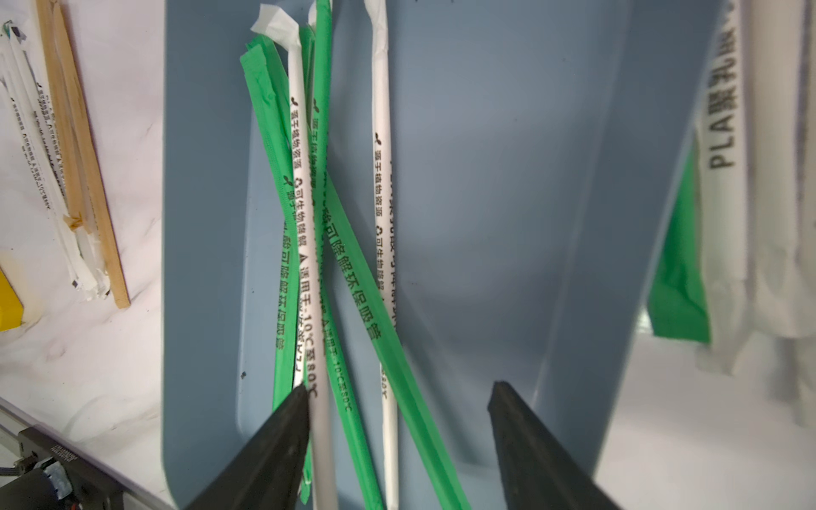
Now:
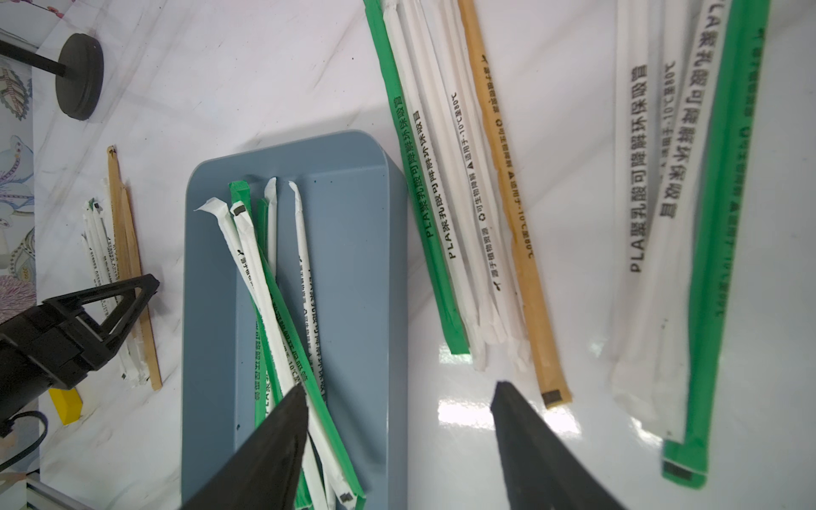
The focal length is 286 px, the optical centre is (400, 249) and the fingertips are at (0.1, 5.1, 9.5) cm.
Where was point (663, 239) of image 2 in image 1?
out of view
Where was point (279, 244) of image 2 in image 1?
[334, 110]
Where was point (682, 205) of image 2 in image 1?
out of view
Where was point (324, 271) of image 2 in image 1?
[410, 168]
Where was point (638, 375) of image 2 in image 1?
out of view
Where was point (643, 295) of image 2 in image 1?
out of view
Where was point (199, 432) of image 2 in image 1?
[190, 379]
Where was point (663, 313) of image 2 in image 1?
out of view
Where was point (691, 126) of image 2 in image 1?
out of view
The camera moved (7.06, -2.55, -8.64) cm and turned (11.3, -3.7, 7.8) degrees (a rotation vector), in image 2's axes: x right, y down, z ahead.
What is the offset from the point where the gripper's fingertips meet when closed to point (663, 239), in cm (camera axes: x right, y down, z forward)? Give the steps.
In image 1: out of view, so can't triangulate
Depth ≈ 12.7 cm
Right of the camera = (x - centre x) * depth / focal length = (663 - 400) * 12.7 / 286 = 11.7 cm
Down from the camera = (y - centre y) * depth / focal length = (239 - 249) * 12.7 / 286 = -0.4 cm
Offset = (right, down, depth) - fingertips = (11.7, -0.4, 12.7) - (0.1, 5.1, 9.5) = (11.6, -5.5, 3.2) cm
Between the fingers? no
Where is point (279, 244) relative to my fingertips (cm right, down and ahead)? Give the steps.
In image 1: (334, 110)
Lens distortion: small
Corrected for the turn = (334, 110) rotated by (-11.3, 3.7, -7.8) degrees = (344, 184)
Parallax in x = 344 - 279 = 65 px
Pixels from centre = 344 - 400 = -56 px
Depth = (focal length * move right - pixels from centre * move ahead) / parallax = (286 * 7.06 - (-56) * (-8.64)) / 65 = (2019.16 - 483.84) / 65 = 1535.32 / 65 = 23.6 cm
Right of the camera = (x - centre x) * depth / focal length = (279 - 400) * 23.6 / 286 = -10.0 cm
Down from the camera = (y - centre y) * depth / focal length = (244 - 249) * 23.6 / 286 = -0.4 cm
Offset = (right, down, depth) - fingertips = (-10.0, -0.4, 23.6) - (0.1, 5.1, 9.5) = (-10.1, -5.5, 14.1) cm
Between the fingers? no
